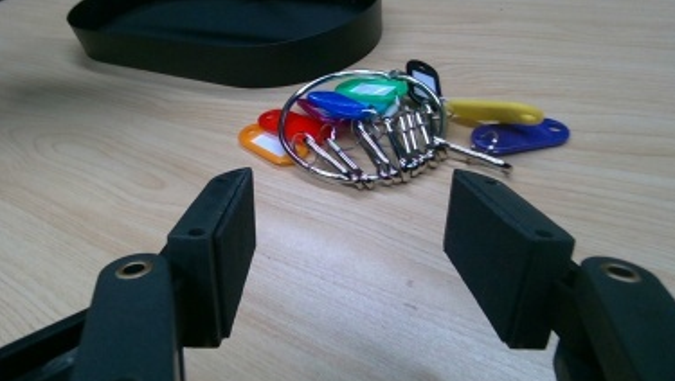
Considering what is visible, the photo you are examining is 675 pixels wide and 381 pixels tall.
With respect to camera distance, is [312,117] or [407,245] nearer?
[407,245]

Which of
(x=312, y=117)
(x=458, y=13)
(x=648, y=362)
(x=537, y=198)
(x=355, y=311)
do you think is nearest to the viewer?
(x=648, y=362)

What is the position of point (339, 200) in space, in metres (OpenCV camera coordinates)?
(0.001, 0.004, 0.181)

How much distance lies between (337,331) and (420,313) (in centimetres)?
3.0

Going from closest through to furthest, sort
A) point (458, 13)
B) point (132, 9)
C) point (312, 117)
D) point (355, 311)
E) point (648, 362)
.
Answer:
point (648, 362), point (355, 311), point (312, 117), point (458, 13), point (132, 9)

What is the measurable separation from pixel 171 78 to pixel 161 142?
0.083m

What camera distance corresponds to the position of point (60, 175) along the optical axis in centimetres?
21.6

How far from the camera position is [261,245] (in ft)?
0.549

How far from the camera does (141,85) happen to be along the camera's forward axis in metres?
0.282

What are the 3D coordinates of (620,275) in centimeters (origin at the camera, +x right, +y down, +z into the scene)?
(4.8, 1.4, 6.8)

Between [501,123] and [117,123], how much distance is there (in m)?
0.232

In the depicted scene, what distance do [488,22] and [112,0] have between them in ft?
1.186

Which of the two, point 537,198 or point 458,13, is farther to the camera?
point 458,13

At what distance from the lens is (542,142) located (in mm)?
188

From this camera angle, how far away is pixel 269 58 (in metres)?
0.244

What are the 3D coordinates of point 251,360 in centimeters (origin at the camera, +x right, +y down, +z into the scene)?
(-3.0, 5.8, 13.3)

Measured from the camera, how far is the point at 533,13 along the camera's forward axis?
0.973ft

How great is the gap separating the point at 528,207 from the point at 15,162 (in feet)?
0.923

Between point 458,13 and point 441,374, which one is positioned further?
point 458,13

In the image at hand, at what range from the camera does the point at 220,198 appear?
3.31 inches

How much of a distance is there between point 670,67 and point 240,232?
266mm

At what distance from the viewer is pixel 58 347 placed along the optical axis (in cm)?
6.3

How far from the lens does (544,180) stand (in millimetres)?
178
